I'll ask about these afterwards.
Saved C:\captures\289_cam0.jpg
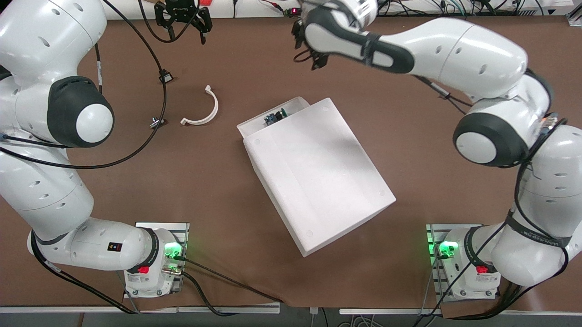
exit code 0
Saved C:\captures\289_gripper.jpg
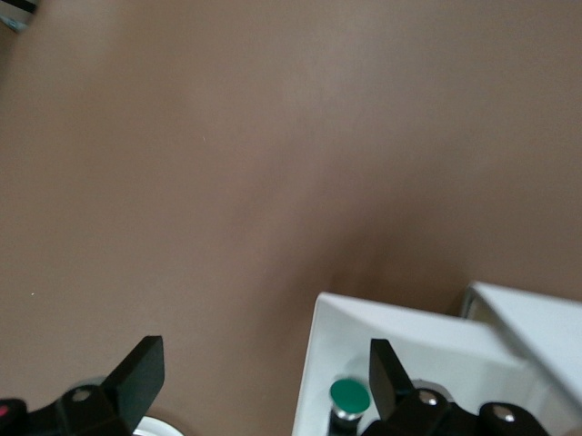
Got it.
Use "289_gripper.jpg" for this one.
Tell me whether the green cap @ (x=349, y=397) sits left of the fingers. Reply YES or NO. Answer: NO.
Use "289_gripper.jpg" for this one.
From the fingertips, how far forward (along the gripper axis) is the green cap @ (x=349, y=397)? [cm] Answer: ~15.1 cm.
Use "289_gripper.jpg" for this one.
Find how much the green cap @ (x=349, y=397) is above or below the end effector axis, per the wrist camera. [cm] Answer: Down: 12.6 cm.
